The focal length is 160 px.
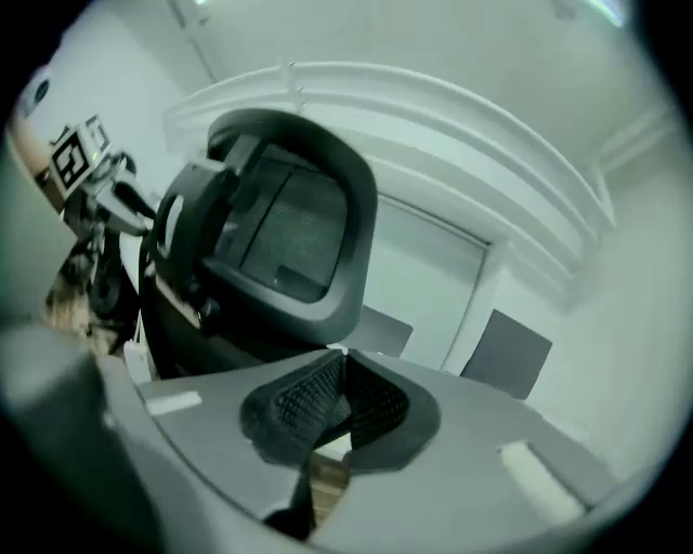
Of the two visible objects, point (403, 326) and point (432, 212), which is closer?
point (403, 326)

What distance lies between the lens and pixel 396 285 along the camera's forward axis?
3.489 ft

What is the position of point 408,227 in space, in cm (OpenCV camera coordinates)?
(43.0, -32.3, 108.5)

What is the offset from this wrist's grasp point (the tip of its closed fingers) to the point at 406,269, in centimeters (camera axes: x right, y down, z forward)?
(40.6, -7.9, 95.8)

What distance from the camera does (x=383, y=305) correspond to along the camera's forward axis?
1.059 metres

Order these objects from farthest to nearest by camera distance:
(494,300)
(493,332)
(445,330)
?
(445,330)
(494,300)
(493,332)

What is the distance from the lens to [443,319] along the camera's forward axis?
3.275 ft

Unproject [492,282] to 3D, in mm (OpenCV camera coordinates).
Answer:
(921, 58, 842)

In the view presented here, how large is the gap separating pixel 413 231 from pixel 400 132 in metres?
0.676

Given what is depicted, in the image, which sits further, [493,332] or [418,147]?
[418,147]

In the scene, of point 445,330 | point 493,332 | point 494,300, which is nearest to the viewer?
point 493,332

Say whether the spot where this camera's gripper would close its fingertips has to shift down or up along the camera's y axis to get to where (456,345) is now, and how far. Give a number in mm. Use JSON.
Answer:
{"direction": "down", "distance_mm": 419}

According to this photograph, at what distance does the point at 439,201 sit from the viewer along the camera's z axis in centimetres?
93.0

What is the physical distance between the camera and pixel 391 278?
42.16 inches

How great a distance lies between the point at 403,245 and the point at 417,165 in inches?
21.49

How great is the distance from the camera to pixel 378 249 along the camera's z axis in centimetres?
109.8

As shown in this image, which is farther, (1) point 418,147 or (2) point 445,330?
(2) point 445,330

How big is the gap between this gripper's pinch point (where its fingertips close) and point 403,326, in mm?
778

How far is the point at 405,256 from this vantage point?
3.519 ft

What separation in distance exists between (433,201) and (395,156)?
39.2cm

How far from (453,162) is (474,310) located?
0.944 metres

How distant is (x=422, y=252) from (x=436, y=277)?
0.196 meters

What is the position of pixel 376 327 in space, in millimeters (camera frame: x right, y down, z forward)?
(147, 273, 803)

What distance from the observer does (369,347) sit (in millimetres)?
784

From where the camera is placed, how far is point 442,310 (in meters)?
1.008

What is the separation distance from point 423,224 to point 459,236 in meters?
0.283
